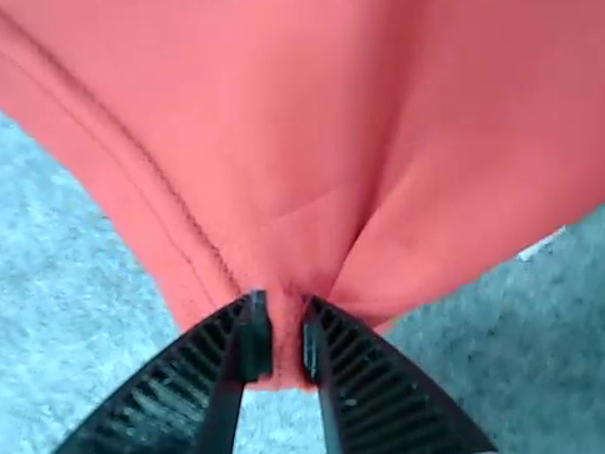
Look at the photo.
Comparing how far the surface at (368,93) and the surface at (255,427) are from the camera, the farther is the surface at (255,427).
Of the surface at (324,335) and the surface at (139,250), the lower depth value goes to the surface at (324,335).
The distance from the camera to the surface at (224,360) comes out to 10 centimeters.
The estimated depth of the red shirt located at (333,85) from the camera is 13 centimeters.
distance from the surface at (369,118) to the red shirt located at (333,85) is roughly 1 centimeter
The distance from the camera to the surface at (369,118) is 13 centimeters.
From where the picture was taken, the surface at (238,81) is about 13 centimeters away.
